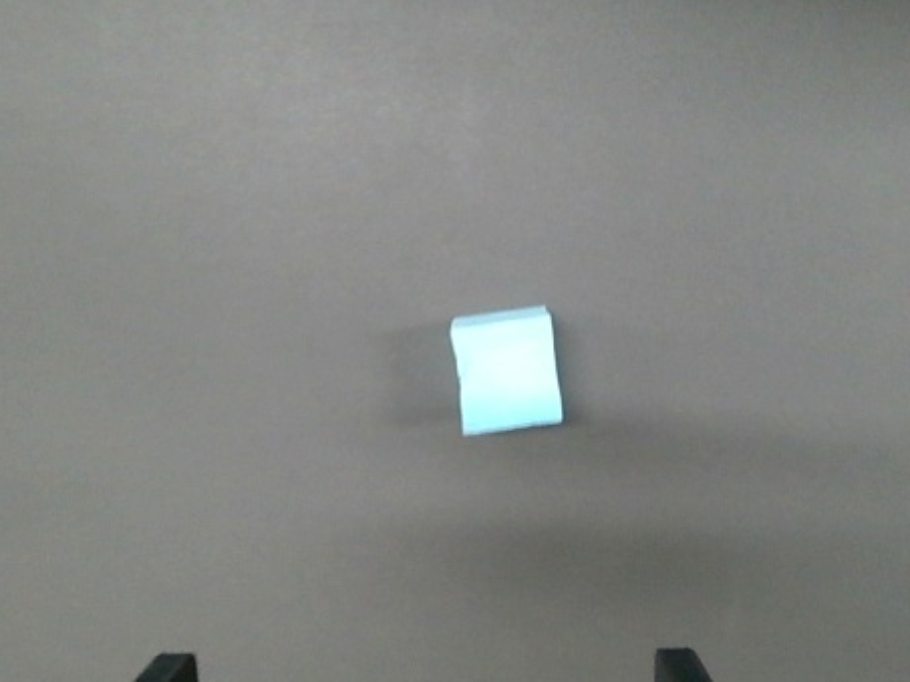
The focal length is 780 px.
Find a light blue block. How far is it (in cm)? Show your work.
Position in the image: (506, 363)
Edge pixels: (499, 313), (513, 429)
Size in the image = √((513 - 499)² + (429 - 313)²) = 117 px
Real size ≈ 6.8 cm
Depth = focal length × real size / size in the image = 780 × 6.8 / 117 = 45.3 cm
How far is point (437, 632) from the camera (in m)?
0.544
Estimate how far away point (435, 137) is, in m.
0.475
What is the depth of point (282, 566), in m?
0.535
